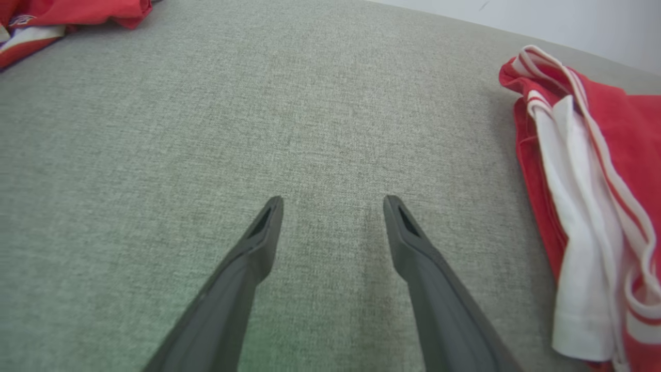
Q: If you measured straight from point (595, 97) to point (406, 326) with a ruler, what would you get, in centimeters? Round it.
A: 15 centimeters
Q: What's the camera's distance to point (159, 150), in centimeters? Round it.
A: 12 centimeters
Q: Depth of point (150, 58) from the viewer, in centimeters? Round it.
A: 16 centimeters
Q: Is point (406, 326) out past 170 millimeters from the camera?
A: no
